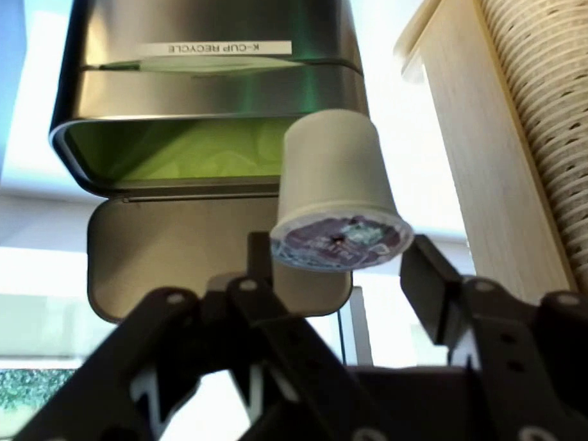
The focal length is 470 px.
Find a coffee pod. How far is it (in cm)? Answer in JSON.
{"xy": [333, 166], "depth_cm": 16.2}
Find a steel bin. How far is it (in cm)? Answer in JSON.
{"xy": [215, 18], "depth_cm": 36.4}
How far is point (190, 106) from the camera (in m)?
0.33
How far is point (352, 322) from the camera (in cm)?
118.1
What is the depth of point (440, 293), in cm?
13.4
